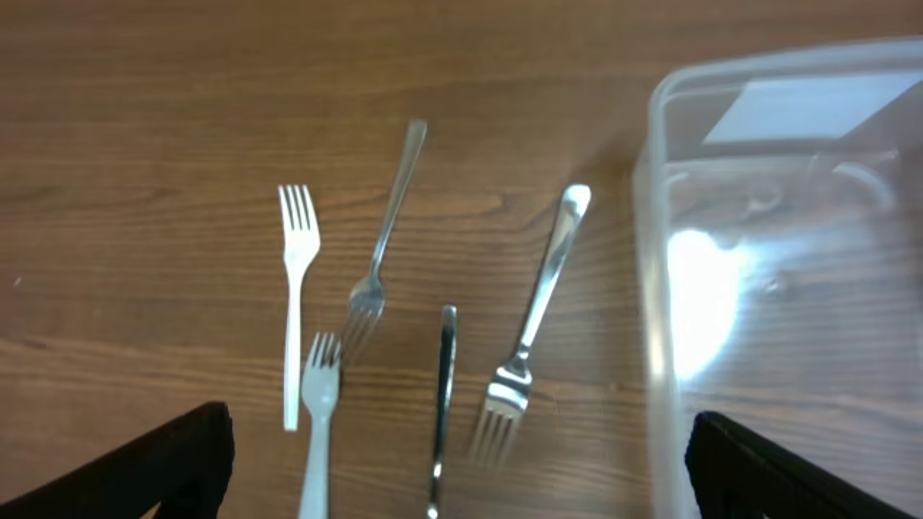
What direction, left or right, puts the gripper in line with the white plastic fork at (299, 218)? left
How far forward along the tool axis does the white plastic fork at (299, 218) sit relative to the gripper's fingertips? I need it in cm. about 25 cm
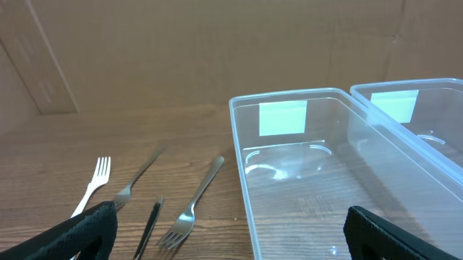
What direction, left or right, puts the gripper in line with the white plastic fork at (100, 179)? left
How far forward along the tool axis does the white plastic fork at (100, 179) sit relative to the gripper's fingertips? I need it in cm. about 24 cm
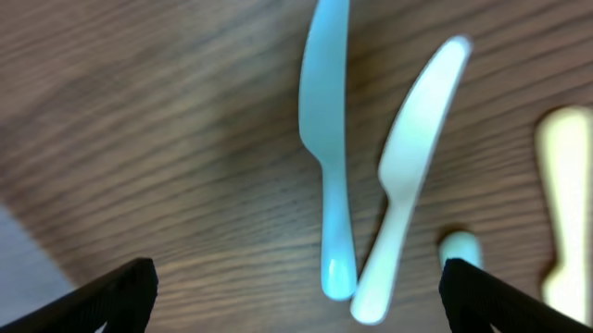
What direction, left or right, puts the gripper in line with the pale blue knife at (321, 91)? right
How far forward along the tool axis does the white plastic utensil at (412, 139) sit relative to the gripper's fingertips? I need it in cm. about 7 cm
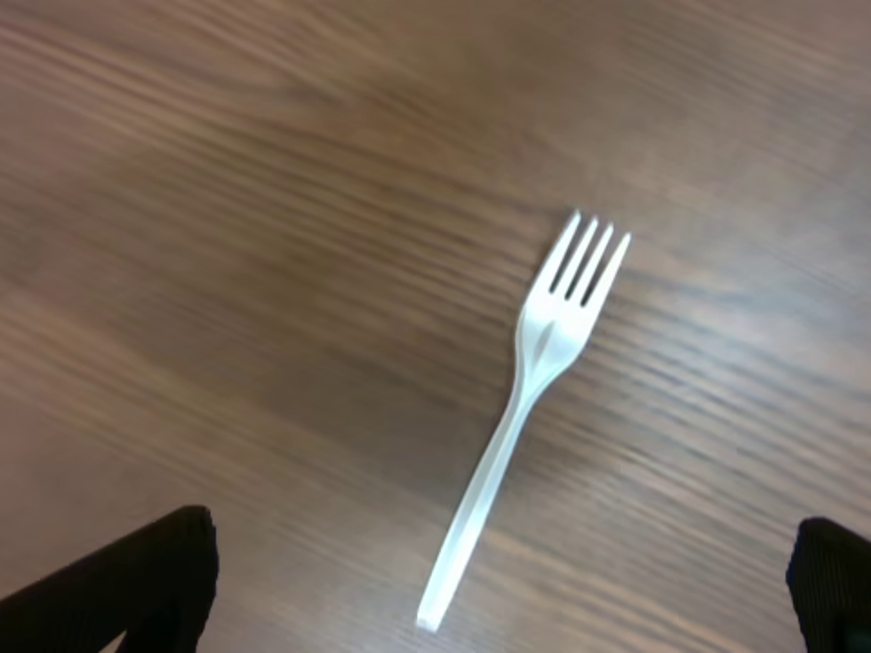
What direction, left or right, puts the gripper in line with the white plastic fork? right
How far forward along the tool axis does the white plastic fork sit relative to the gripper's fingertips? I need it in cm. about 13 cm
